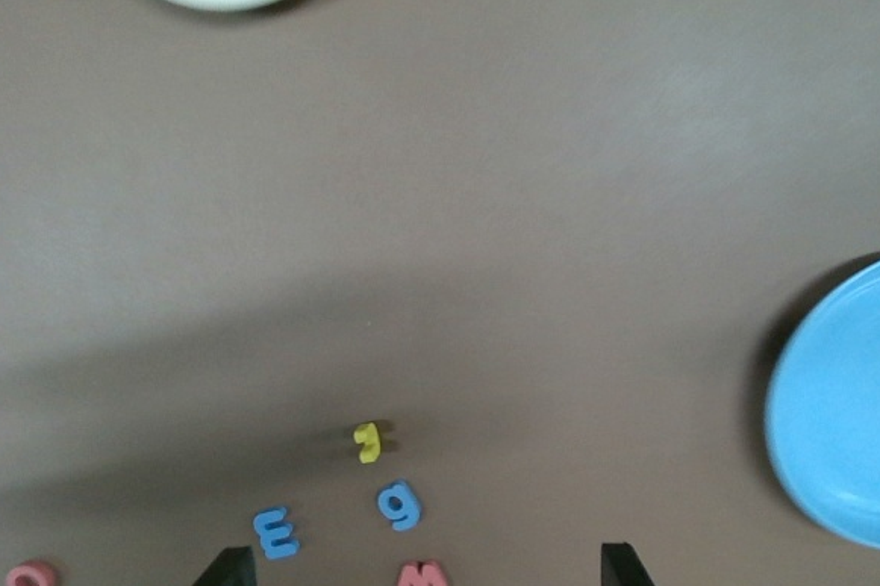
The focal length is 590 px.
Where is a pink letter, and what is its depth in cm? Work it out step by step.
Position in the image: (420, 576)
Edge pixels: (398, 579), (443, 577)
Span in pixels = sqrt((443 - 398)^2 + (579 - 577)^2) = 45 px
Real span ≈ 3.3 cm
Distance = focal length * real span / span in pixels = 590 * 3.3 / 45 = 43.3 cm
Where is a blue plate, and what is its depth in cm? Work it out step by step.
Position in the image: (856, 420)
Edge pixels: (858, 273), (858, 541)
Span in pixels = 541 - 273 = 268 px
Real span ≈ 17.3 cm
Distance = focal length * real span / span in pixels = 590 * 17.3 / 268 = 38.1 cm
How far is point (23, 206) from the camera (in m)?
0.385
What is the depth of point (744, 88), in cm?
34.2
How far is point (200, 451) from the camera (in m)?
0.416
